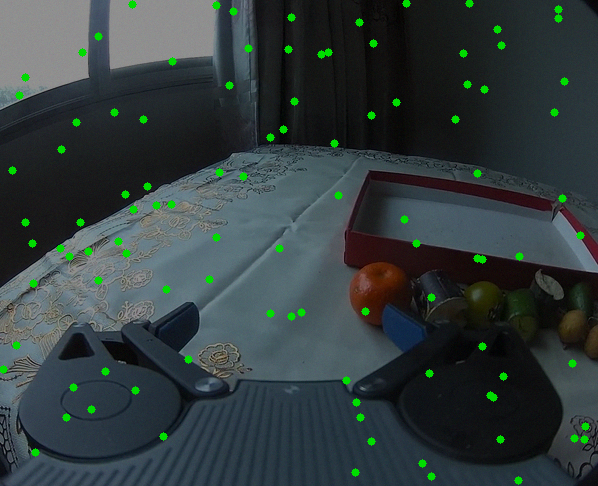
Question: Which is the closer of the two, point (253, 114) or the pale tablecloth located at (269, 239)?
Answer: the pale tablecloth located at (269, 239)

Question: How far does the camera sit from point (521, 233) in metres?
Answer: 0.271 m

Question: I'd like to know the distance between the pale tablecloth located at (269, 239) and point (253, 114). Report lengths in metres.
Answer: 0.571 m

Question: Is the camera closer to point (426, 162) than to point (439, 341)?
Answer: no

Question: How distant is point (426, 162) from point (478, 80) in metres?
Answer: 0.784 m

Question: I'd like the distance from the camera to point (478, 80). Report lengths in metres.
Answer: 0.865 m

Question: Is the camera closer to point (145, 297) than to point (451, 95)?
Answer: yes

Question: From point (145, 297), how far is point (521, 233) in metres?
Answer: 0.431 m

